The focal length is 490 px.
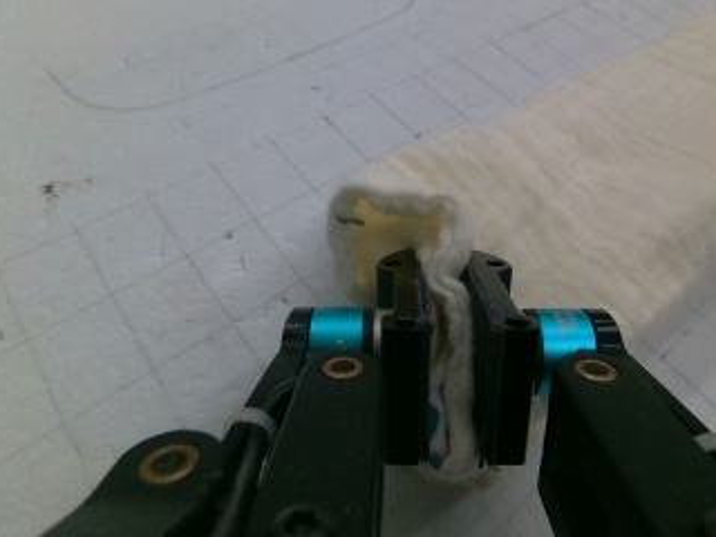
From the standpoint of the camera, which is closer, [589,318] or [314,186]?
[589,318]

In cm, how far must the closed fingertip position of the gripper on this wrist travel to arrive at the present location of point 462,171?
4.6

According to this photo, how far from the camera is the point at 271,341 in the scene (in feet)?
0.39

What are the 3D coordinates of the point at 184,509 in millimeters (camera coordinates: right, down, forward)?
(-18, 25, 51)

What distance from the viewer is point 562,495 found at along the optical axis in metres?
0.07

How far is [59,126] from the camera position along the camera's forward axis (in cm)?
15.5

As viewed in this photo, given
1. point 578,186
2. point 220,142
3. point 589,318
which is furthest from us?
point 220,142

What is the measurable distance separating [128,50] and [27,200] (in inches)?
2.76

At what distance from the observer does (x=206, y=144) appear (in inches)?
5.99

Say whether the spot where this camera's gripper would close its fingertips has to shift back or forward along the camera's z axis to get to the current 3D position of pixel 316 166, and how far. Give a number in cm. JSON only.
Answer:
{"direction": "forward", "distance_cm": 3.6}

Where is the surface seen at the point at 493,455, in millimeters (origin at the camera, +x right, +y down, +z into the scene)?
(23, 32, 81)

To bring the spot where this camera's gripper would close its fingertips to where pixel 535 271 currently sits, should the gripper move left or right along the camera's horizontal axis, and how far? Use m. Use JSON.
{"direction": "right", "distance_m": 0.027}

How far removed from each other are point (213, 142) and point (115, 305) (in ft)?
0.19

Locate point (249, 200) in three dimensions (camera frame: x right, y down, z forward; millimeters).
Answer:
(-31, -19, 141)

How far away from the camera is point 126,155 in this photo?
0.15 metres

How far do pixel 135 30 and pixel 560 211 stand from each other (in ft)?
0.54

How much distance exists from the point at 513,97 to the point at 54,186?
5.83 inches

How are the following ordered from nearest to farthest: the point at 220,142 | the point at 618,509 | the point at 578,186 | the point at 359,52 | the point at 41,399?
the point at 618,509
the point at 41,399
the point at 578,186
the point at 220,142
the point at 359,52

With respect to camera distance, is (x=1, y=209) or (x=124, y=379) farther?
(x=1, y=209)

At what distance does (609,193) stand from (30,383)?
0.493 ft

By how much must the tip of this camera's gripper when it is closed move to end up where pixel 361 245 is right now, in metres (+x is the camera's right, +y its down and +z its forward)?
(-0.017, -0.013, -0.001)

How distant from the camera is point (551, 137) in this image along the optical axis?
145 millimetres

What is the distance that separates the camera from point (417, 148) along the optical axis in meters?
0.14

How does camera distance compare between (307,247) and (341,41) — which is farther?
(341,41)

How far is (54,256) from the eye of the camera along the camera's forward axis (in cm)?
12.9

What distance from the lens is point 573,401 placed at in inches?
2.43

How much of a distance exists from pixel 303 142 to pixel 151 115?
49 millimetres
